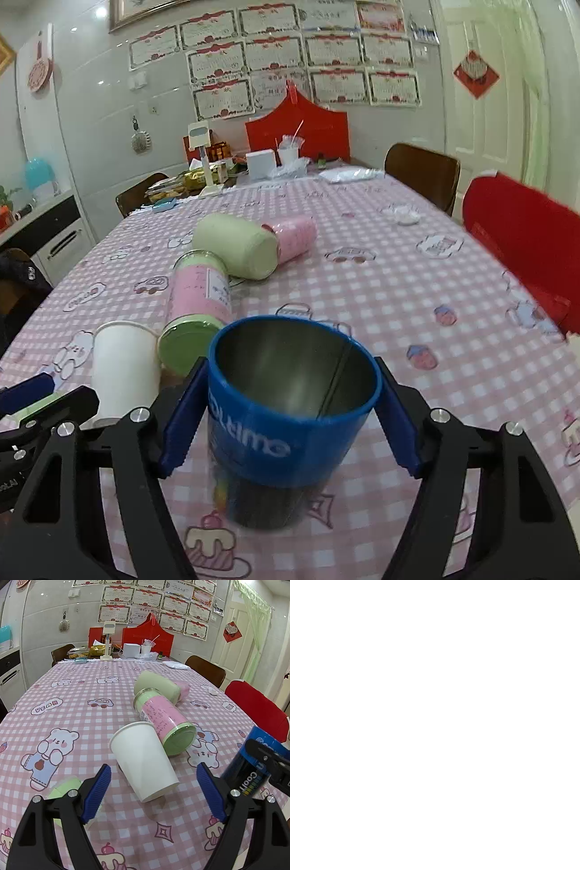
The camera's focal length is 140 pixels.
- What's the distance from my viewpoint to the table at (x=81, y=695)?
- about 13.8 inches
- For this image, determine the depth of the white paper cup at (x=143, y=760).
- about 5.9 inches
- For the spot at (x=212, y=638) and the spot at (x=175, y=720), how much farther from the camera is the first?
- about 38.3 inches
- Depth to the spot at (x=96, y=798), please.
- about 3.2 inches
